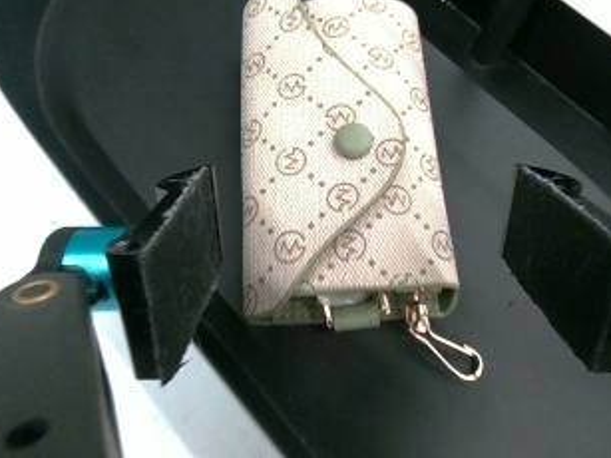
[request] What is the distance between the camera and the small gold clasp at [416, 319], in cm?
[reply] 12.3
[request] What is the distance between the camera and the green snap button at [353, 136], in cm?
[reply] 11.8
[request] I need the width of the green snap button at [353, 136]. In cm, please.
[reply] 1.0
